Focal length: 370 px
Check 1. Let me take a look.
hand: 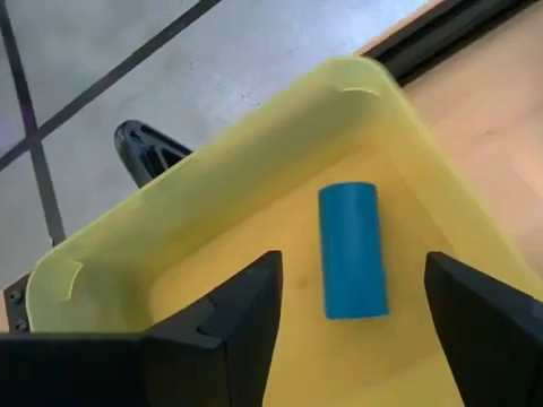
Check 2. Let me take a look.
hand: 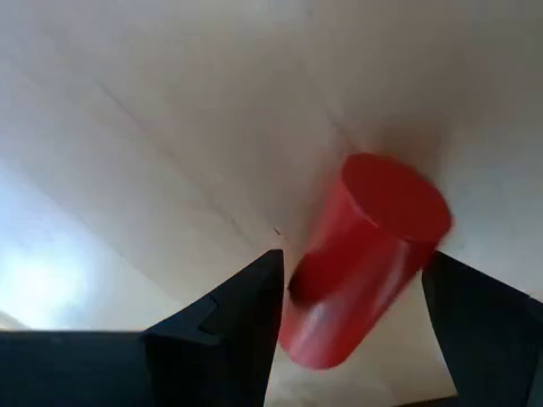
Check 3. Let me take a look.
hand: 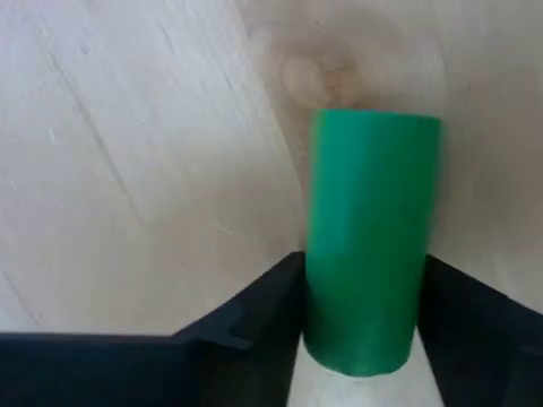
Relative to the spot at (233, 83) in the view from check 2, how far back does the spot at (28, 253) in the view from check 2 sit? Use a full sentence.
Along the optical axis, the spot at (28, 253) in the view from check 2 is offset behind the spot at (233, 83) in the view from check 2 by 5.5 cm.
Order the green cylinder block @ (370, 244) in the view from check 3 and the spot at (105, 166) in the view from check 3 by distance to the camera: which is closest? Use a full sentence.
From the camera's viewpoint, the closer of the green cylinder block @ (370, 244) in the view from check 3 and the spot at (105, 166) in the view from check 3 is the green cylinder block @ (370, 244) in the view from check 3.
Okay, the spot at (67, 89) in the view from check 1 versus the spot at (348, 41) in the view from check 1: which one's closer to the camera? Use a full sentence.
Of the spot at (348, 41) in the view from check 1 and the spot at (67, 89) in the view from check 1, the one nearer the lens is the spot at (348, 41) in the view from check 1.
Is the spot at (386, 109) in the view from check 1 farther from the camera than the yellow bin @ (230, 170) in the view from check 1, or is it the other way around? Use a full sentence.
Out of the spot at (386, 109) in the view from check 1 and the yellow bin @ (230, 170) in the view from check 1, the one further from the camera is the yellow bin @ (230, 170) in the view from check 1.
